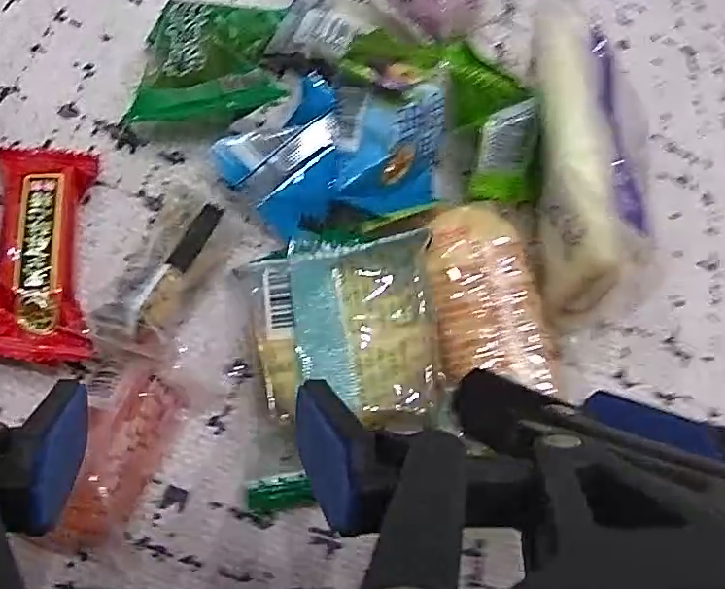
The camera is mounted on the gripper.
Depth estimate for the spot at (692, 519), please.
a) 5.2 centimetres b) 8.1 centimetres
b
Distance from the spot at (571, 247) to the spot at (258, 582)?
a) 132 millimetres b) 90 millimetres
a
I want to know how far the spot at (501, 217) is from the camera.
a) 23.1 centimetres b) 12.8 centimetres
a
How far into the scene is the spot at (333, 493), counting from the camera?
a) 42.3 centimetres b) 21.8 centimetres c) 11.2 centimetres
c
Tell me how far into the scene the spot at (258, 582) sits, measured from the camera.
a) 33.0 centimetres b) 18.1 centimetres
b
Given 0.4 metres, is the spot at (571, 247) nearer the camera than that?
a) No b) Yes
b
